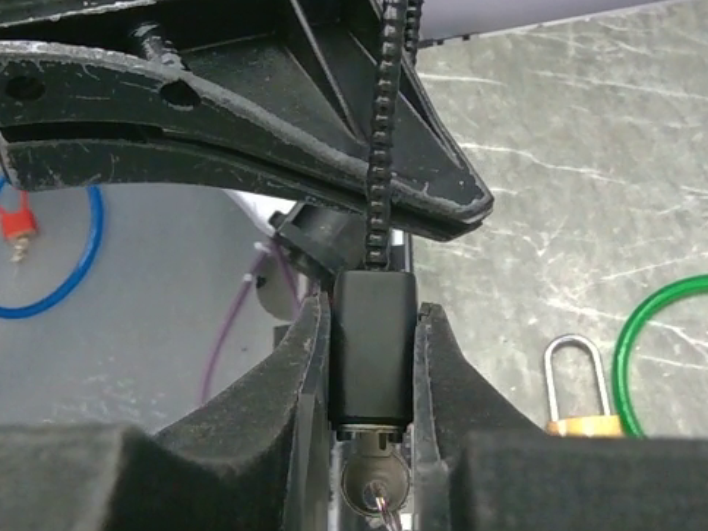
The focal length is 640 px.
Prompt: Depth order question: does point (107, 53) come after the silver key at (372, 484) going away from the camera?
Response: yes

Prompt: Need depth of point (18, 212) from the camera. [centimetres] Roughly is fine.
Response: Looks like 75 centimetres.

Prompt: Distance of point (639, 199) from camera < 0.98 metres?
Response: yes

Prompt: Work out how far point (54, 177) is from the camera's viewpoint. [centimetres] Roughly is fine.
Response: 17 centimetres or so.

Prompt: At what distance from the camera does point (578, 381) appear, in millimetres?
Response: About 516 millimetres.

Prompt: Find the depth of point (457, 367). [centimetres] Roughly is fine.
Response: Point (457, 367) sits about 10 centimetres away.

